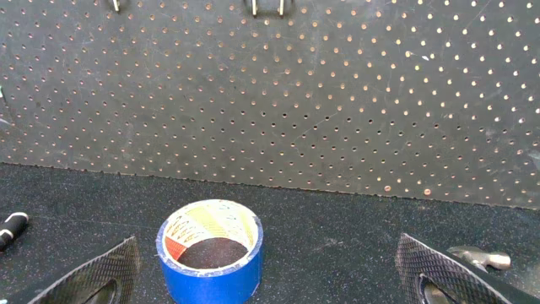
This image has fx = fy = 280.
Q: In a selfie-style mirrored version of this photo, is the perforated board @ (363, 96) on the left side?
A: yes
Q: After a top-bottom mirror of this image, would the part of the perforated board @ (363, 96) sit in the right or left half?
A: right
